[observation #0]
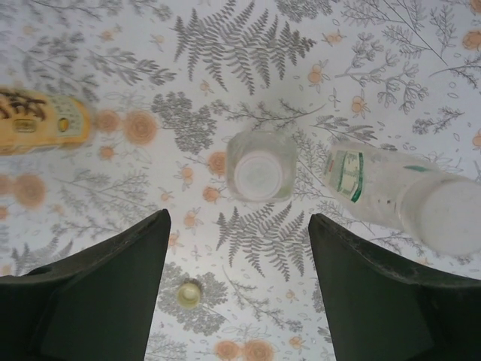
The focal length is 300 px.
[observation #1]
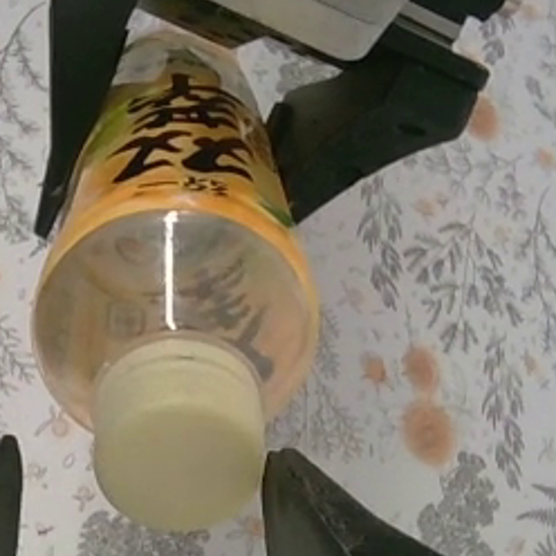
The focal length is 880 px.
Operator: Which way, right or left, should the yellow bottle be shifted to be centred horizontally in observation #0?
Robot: right
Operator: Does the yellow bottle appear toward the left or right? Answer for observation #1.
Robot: left
